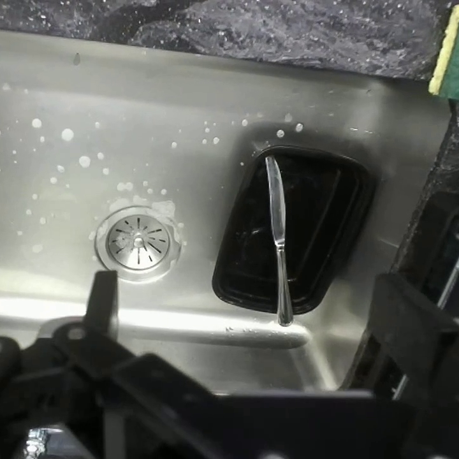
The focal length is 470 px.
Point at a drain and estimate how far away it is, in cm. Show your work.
Position in the image: (138, 246)
Edge pixels: (99, 256), (174, 232)
Apparent span = √((174 − 99)² + (256 − 232)²) = 79 px
Real span ≈ 10.8 cm
Depth = focal length × real span / apparent span = 470 × 10.8 / 79 = 64.3 cm
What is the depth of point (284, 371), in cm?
64.9
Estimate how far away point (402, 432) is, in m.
0.085
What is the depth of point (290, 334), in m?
0.689
